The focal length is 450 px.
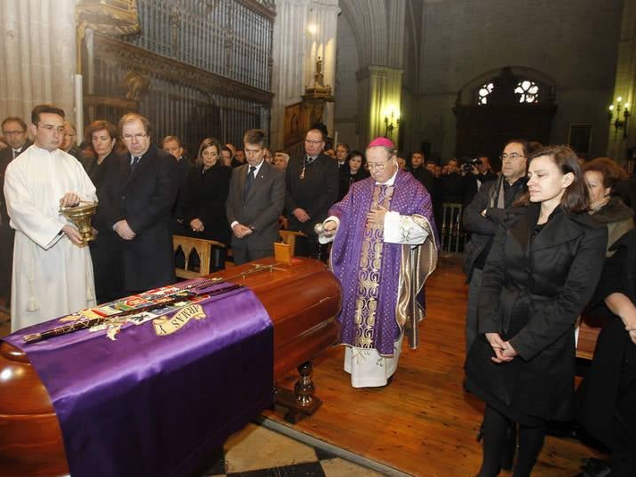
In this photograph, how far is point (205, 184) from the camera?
192 inches

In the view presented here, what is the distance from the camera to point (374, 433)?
2754mm

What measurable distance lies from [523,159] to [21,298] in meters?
3.43

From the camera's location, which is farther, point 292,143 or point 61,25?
point 292,143

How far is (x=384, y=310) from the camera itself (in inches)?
128

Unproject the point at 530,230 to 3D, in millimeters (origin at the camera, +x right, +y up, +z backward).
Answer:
(923, 35, -1965)

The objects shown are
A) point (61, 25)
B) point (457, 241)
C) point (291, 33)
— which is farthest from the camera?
point (291, 33)

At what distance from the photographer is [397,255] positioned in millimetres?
3266

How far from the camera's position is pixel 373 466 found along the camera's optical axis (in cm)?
243

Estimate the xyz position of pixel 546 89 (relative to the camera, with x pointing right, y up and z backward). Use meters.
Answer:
(8.04, 5.25, -15.91)

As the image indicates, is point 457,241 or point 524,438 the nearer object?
point 524,438

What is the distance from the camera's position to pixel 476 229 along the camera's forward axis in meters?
3.17

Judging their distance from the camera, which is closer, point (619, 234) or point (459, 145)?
point (619, 234)

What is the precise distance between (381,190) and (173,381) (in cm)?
219

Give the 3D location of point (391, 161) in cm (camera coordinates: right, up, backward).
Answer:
(52, 55, -323)

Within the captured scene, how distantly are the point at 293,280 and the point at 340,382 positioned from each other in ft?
4.51

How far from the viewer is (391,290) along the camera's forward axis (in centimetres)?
327

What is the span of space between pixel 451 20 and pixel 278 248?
56.7ft

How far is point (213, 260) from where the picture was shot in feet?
15.7

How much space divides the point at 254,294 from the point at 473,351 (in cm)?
106

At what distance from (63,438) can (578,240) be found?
1.98m

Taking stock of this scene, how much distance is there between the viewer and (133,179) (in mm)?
3276

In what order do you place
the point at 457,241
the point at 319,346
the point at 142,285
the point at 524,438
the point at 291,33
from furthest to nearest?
the point at 291,33 → the point at 457,241 → the point at 142,285 → the point at 319,346 → the point at 524,438
